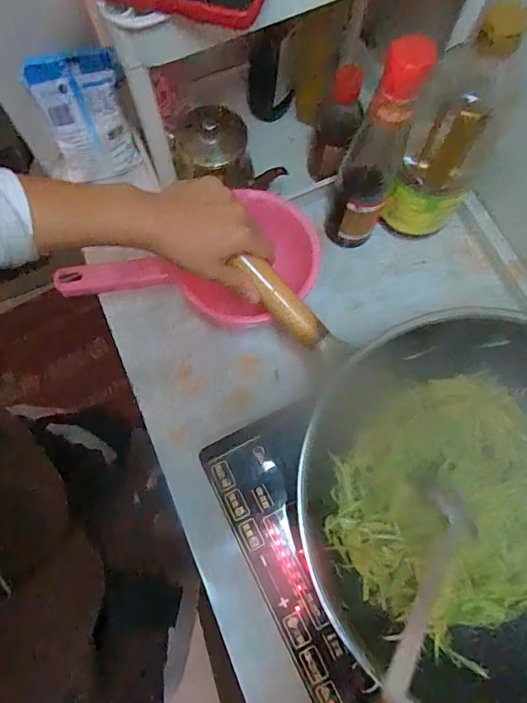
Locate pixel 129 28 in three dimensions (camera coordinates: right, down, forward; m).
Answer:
(-0.091, -0.217, 0.294)

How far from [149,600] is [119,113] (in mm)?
524

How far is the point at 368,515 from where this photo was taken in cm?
41.2

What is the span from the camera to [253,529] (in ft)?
1.426

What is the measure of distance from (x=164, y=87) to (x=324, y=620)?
61.8cm

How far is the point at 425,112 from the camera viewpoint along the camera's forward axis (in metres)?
0.438

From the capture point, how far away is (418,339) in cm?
43.9

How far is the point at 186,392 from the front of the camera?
549mm

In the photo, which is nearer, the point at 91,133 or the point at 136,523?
the point at 136,523

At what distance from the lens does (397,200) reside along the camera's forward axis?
50.2cm

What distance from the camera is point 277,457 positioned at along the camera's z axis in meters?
0.449

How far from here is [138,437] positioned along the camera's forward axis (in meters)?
0.400

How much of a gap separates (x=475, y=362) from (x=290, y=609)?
0.293 m

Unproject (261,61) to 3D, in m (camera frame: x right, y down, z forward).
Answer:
(-0.003, -0.364, 0.553)

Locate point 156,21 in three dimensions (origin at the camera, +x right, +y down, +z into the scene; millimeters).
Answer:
(-70, -216, 286)

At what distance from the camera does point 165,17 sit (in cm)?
28.3

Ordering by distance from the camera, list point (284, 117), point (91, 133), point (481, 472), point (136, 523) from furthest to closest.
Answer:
point (284, 117)
point (91, 133)
point (481, 472)
point (136, 523)

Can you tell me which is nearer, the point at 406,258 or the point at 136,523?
the point at 136,523

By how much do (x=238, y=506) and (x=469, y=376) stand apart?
0.858ft

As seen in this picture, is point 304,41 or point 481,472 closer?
point 481,472

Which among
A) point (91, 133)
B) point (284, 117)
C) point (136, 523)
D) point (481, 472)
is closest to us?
point (136, 523)

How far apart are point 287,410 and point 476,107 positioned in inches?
12.90

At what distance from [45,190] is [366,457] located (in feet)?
1.164
